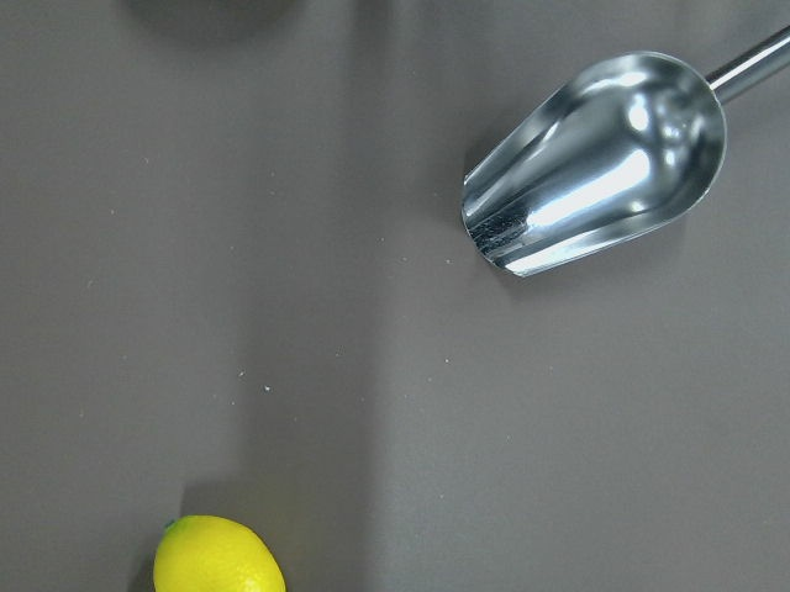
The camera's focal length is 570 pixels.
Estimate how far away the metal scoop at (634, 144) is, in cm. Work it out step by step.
Actual span: about 9.6 cm
Endpoints: (600, 62), (667, 222)
Apparent span = sqrt((667 - 600)^2 + (222 - 62)^2) = 173 px
Distance = focal length * actual span / apparent span = 570 * 9.6 / 173 = 31.6 cm
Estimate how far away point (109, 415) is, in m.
0.38
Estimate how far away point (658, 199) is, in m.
0.32
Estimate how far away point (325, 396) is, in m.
0.37
